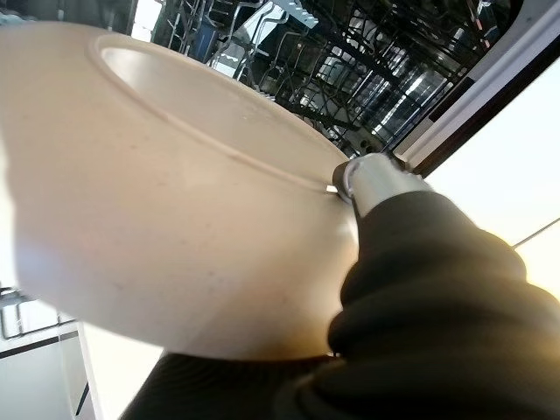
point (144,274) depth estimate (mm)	69
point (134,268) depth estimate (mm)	69
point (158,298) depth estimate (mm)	70
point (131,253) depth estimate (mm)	69
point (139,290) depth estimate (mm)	70
